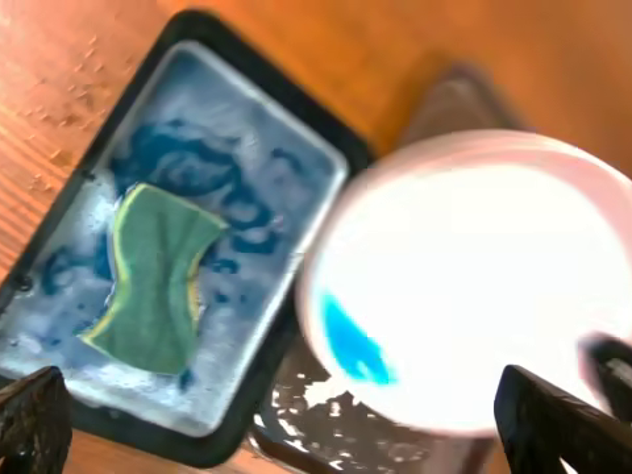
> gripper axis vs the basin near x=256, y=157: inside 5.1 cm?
Yep.
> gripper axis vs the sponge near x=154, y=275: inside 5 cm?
Nope.
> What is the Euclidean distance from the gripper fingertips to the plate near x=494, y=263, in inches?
7.4 in.
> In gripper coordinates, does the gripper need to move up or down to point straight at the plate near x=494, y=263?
Down.
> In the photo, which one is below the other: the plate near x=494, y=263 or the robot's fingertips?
The robot's fingertips.
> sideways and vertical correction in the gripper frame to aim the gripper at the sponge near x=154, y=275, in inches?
Left 3.4 in, down 3.0 in.
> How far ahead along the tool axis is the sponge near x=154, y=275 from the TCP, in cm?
17.3 cm.
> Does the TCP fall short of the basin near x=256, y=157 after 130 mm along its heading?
Yep.
